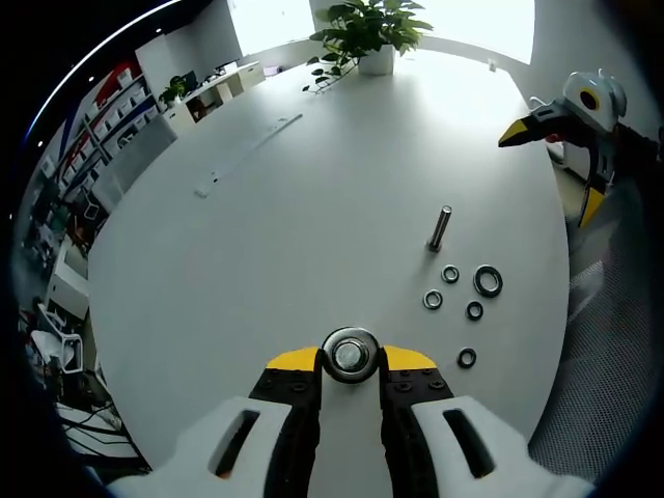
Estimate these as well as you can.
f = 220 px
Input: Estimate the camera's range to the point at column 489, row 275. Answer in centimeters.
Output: 19.8cm.
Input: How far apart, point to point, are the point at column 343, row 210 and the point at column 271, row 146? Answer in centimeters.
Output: 24.3cm.
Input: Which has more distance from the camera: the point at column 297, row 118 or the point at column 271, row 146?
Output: The point at column 297, row 118.
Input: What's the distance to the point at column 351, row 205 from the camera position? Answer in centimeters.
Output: 26.7cm.
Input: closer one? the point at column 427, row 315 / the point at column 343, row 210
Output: The point at column 427, row 315.
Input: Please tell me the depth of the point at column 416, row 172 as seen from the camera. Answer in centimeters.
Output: 28.7cm.
